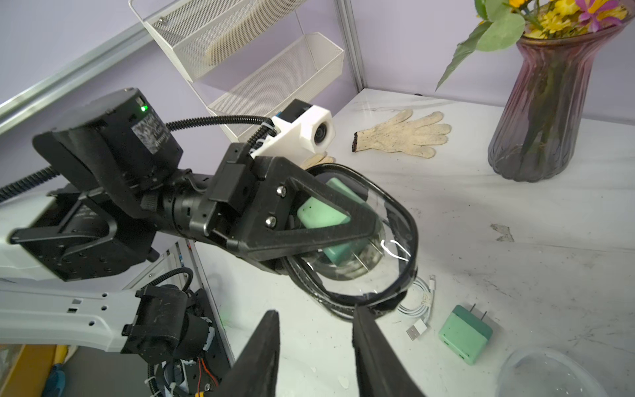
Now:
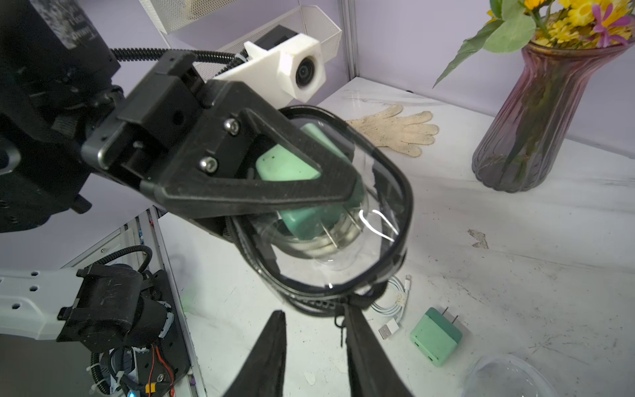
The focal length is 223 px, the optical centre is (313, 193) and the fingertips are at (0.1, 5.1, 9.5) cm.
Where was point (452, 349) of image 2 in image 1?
[483, 345]
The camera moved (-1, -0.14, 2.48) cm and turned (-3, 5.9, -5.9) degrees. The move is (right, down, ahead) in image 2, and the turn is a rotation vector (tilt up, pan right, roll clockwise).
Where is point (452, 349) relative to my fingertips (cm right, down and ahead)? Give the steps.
Match in image 1: (483, 345)
Lens distortion: small
Without the rotation = (483, 345) rotated by (3, -5.9, 5.9) degrees = (431, 333)
Shift in x = 431 − 452 = -21 px
Pixels from centre = 431 − 313 = 118 px
Depth = (focal length × move right − pixels from centre × move ahead) / shift = (223 × (-1) − 118 × 2.48) / (-21) = (-223 − 292.64) / (-21) = -515.64 / (-21) = 24.6 cm
Right of the camera ≈ 15.4 cm
Down from the camera ≈ 16.0 cm
From the fingertips = (right, down, depth) − fingertips = (15.4, 16.0, 24.6) − (0.1, 5.1, 9.5) = (15.3, 10.9, 15.1) cm
If I closed now, would that point be between the fingertips? no
